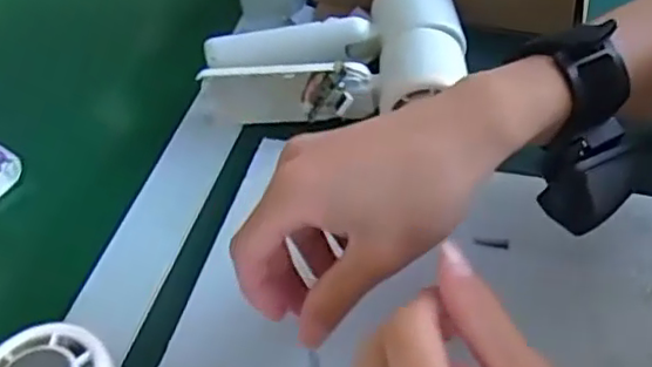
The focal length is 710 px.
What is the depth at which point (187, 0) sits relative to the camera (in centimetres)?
122.5

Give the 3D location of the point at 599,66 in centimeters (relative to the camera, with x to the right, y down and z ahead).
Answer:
(12.7, -5.4, 31.3)

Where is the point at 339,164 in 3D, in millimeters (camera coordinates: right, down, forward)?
(6, -8, 289)

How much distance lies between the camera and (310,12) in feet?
1.798

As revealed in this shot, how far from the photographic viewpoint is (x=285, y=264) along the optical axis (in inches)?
13.81

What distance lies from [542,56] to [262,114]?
0.209 m

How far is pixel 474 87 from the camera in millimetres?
309

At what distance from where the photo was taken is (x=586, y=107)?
31.8 centimetres

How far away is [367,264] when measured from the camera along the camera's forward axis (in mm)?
300

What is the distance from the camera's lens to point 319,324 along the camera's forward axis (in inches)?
12.36

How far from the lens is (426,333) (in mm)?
247

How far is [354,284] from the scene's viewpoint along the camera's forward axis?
30.4cm

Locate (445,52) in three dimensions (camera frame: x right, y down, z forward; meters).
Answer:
(0.078, -0.085, 0.450)
